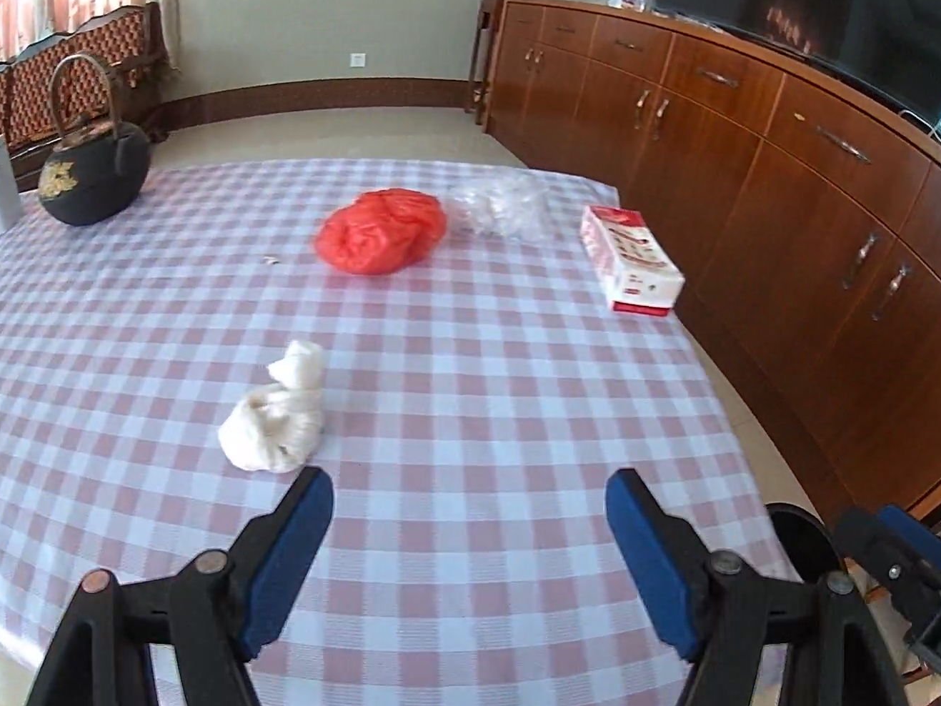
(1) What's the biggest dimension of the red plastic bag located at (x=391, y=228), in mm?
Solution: I'd put the red plastic bag located at (x=391, y=228) at 91 mm.
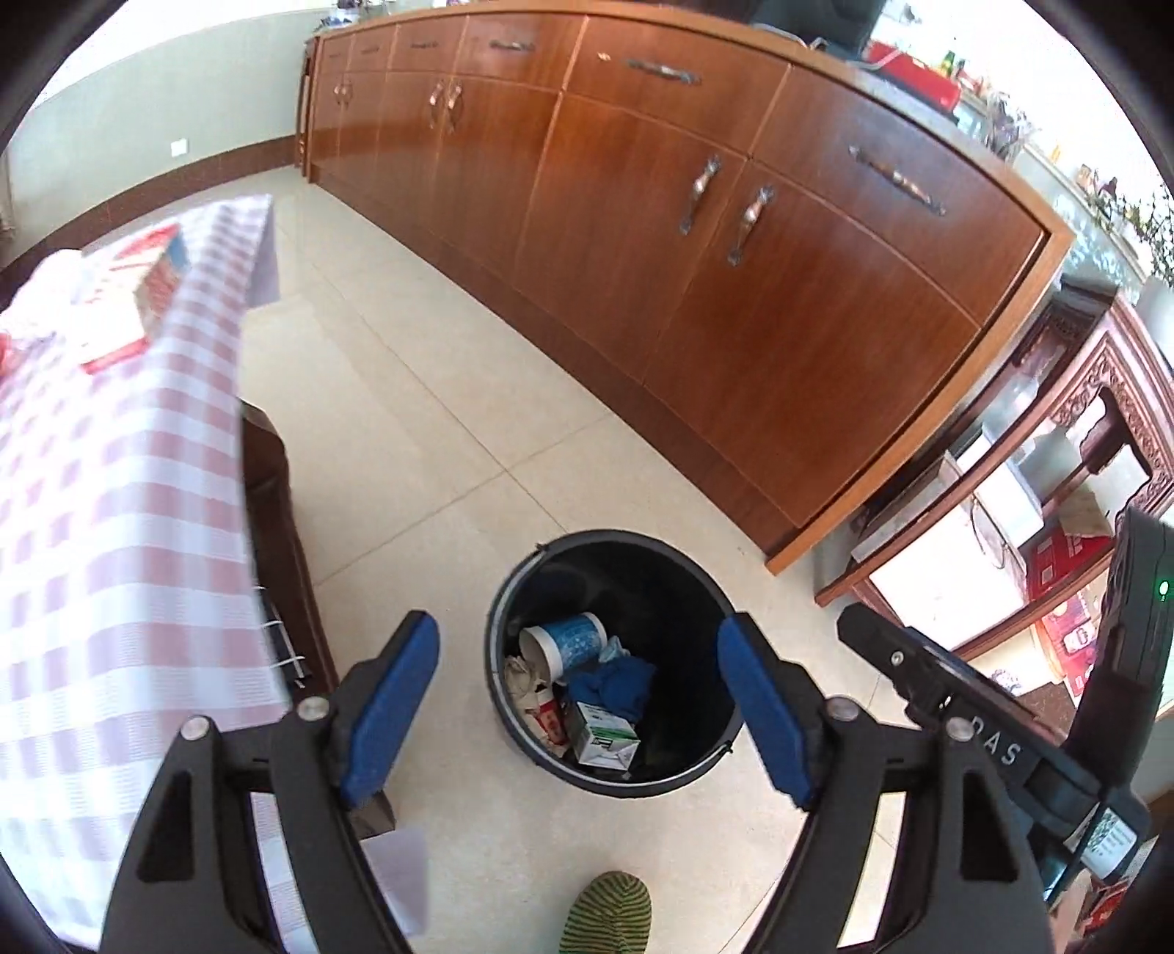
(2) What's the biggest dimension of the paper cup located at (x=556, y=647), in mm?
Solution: I'd put the paper cup located at (x=556, y=647) at 97 mm.
